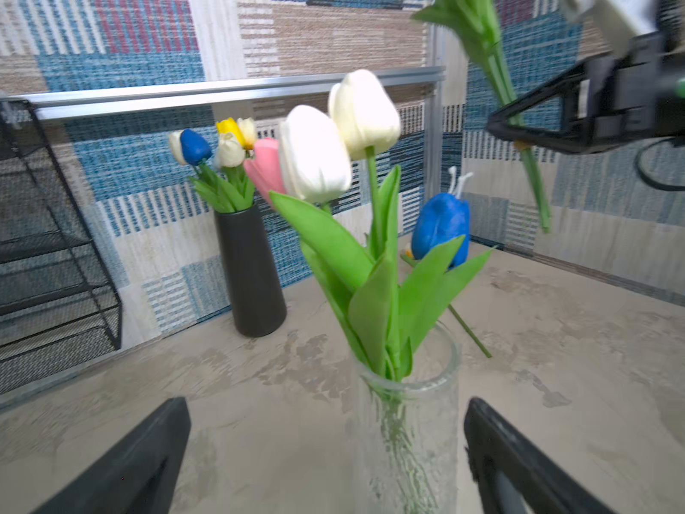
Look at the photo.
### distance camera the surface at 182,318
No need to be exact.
around 0.57 metres

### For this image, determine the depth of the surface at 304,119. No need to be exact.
around 0.13 metres

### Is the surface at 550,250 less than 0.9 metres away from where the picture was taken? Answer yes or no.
yes

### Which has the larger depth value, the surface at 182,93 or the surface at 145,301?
the surface at 145,301

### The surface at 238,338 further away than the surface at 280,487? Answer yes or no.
yes

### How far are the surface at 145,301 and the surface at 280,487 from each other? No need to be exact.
around 0.40 metres

